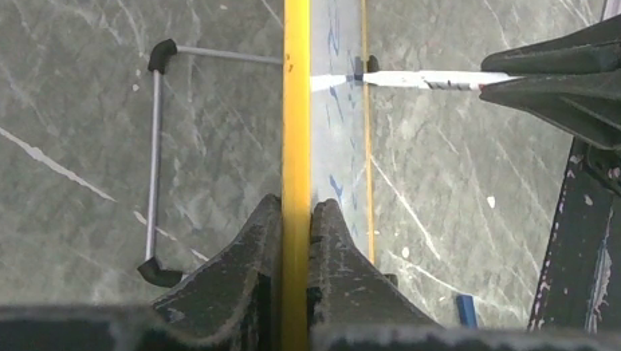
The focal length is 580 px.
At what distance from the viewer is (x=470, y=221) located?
0.478 metres

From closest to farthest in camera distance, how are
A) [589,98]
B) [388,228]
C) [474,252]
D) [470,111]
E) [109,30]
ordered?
[589,98] < [109,30] < [388,228] < [474,252] < [470,111]

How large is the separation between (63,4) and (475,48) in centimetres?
35.6

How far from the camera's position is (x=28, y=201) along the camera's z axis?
0.324 m

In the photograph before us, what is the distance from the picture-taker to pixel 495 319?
1.531 ft

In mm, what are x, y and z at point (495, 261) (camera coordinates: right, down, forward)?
(155, 72, 481)

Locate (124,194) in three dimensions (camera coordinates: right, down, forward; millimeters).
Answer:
(-111, 11, 349)

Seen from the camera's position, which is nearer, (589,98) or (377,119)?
(589,98)

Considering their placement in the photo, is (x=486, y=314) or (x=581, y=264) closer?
(x=486, y=314)

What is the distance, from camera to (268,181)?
0.396 m

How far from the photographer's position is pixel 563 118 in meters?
0.299

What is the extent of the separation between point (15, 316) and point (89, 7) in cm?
36.8

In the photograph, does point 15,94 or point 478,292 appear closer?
point 15,94

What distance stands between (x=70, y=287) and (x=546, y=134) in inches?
17.29

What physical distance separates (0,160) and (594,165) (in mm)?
514

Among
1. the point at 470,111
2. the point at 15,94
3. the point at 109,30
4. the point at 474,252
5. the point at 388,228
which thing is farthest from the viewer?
the point at 470,111

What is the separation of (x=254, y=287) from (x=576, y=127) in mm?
263

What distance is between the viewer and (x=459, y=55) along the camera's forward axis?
0.520m

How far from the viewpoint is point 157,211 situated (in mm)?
355

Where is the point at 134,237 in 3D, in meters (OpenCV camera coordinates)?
(-0.103, 0.036, 0.347)

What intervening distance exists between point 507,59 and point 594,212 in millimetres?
331

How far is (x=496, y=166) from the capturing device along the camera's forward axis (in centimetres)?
50.8

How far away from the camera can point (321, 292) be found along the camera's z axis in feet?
0.286
